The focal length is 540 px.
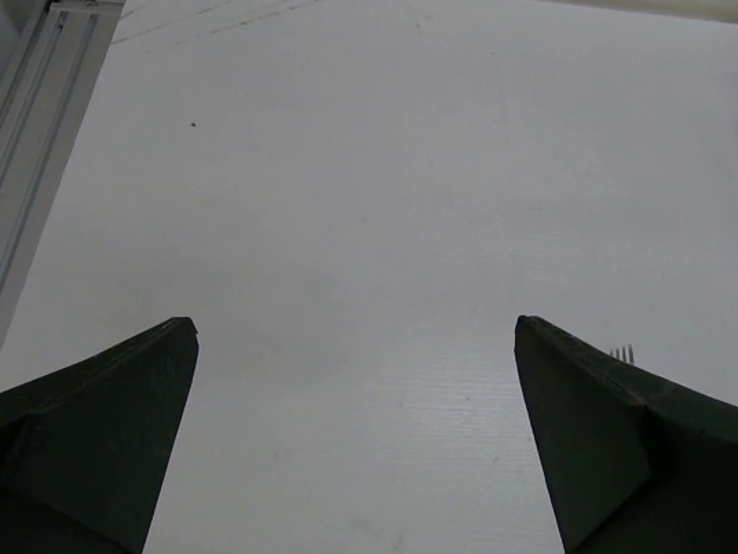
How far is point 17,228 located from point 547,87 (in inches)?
19.20

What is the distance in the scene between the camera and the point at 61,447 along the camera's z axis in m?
0.09

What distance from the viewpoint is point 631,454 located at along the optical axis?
0.08 m

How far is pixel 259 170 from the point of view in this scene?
45.2cm

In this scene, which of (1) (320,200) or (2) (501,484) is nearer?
(2) (501,484)

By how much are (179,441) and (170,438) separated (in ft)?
0.80

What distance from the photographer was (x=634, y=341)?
41.6cm

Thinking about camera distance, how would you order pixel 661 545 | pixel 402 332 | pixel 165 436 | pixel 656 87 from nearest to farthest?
pixel 661 545, pixel 165 436, pixel 402 332, pixel 656 87

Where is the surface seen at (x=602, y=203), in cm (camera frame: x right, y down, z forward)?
(20.5, -6.5, 46.9)

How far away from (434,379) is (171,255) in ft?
0.72

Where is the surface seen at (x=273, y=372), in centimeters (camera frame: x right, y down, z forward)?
(-6.7, 6.7, 38.1)

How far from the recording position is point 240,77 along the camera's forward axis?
19.40 inches

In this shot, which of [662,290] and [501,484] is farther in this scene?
[662,290]

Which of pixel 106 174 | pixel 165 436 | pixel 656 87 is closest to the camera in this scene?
pixel 165 436

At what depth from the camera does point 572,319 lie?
420 millimetres

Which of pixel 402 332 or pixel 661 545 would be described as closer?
pixel 661 545

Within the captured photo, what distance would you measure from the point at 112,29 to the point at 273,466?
0.44 m

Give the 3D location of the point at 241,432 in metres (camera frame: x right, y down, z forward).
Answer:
(-0.085, 0.104, 0.363)

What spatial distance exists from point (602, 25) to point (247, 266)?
460 millimetres

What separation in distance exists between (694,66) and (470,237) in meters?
0.34

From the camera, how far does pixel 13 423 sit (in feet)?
0.26

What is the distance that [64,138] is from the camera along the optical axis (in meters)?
0.46

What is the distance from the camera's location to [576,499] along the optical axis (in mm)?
107
